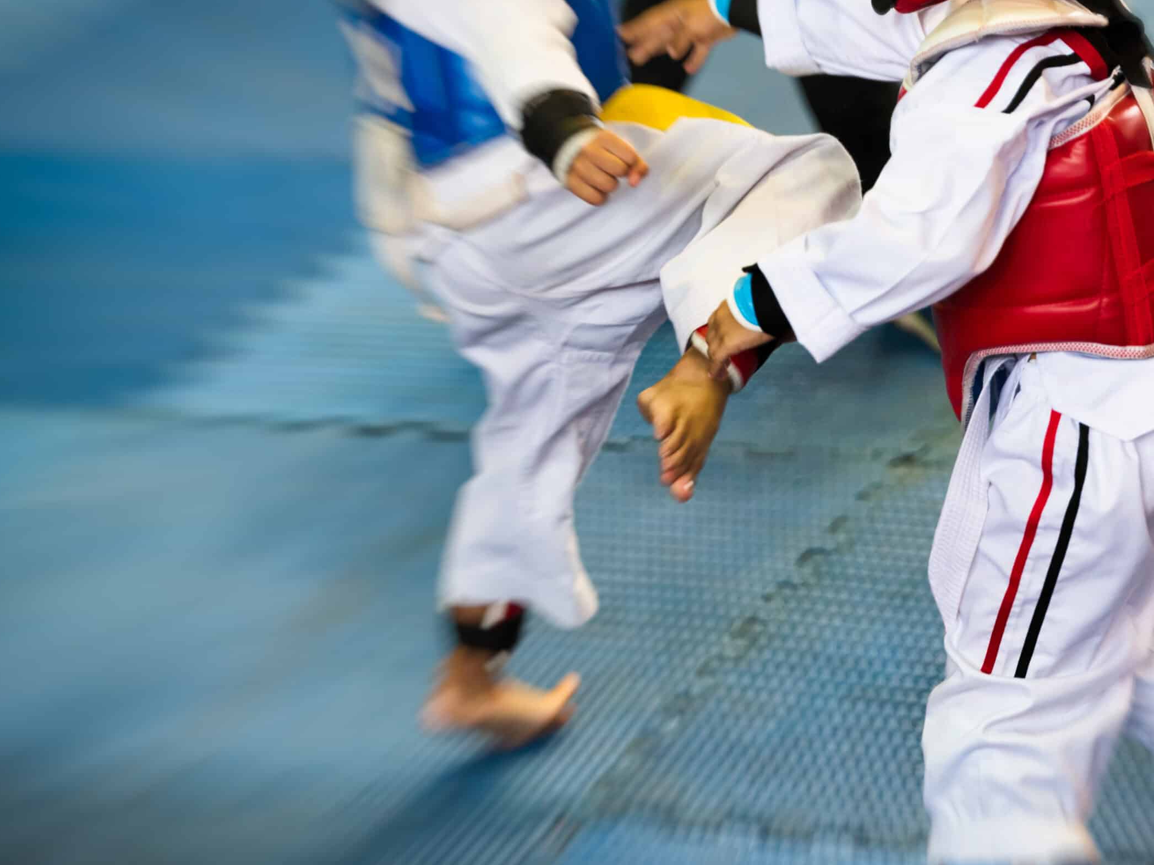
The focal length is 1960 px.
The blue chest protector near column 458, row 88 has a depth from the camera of 2.21 metres.
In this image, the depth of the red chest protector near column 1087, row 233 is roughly 1.97 metres.
